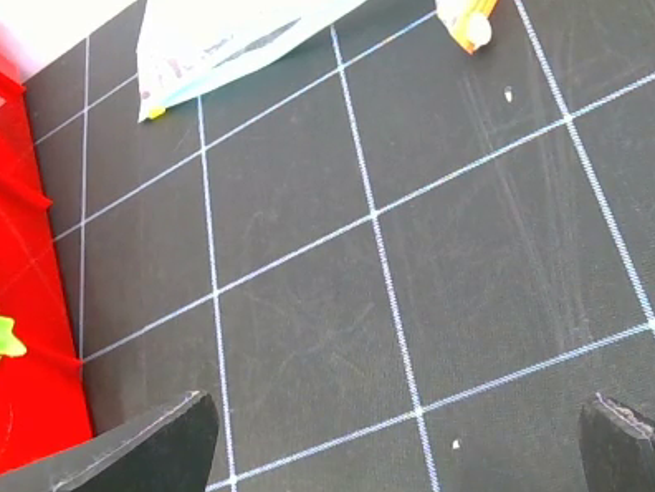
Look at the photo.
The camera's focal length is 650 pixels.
To reach the red tray @ [27, 408], the hand has to go left.
The depth of the red tray @ [27, 408] is 33 cm.
